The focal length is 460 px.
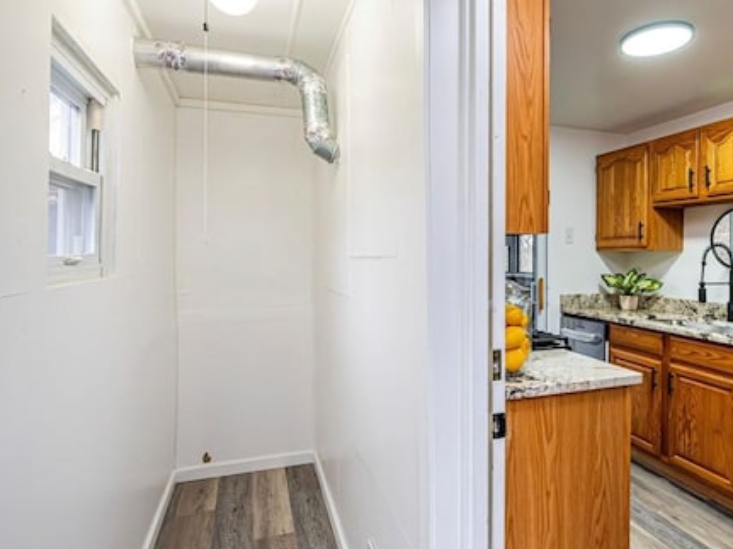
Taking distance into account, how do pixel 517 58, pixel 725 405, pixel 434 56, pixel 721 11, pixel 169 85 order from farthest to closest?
pixel 169 85, pixel 725 405, pixel 721 11, pixel 517 58, pixel 434 56

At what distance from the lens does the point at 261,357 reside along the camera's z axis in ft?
10.3

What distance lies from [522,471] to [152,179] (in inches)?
84.7

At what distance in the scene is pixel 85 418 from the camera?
4.90 feet

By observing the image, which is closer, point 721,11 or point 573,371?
point 573,371

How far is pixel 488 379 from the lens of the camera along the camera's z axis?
3.47 ft

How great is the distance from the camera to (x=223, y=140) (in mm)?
3057

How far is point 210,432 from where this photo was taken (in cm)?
307

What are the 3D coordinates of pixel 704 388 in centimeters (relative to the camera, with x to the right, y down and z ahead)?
(188, 63, 231)

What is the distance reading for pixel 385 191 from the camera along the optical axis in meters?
1.45

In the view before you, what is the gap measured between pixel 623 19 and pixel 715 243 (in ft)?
6.15

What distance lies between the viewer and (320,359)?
290 cm

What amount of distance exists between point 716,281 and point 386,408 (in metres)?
2.85

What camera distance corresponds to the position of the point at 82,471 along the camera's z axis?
146cm

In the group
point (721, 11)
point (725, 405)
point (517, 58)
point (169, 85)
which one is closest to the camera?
point (517, 58)

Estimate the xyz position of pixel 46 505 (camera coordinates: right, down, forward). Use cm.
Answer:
(-77, 57, 123)

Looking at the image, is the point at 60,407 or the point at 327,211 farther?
the point at 327,211

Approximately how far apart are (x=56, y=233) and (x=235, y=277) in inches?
61.2

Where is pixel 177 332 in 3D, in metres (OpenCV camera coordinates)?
(-1.15, 0.36, 3.01)

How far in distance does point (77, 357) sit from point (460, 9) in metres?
1.40

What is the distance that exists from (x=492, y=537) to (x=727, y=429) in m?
1.95

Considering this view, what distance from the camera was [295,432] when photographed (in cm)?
320

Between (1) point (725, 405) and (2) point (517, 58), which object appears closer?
(2) point (517, 58)
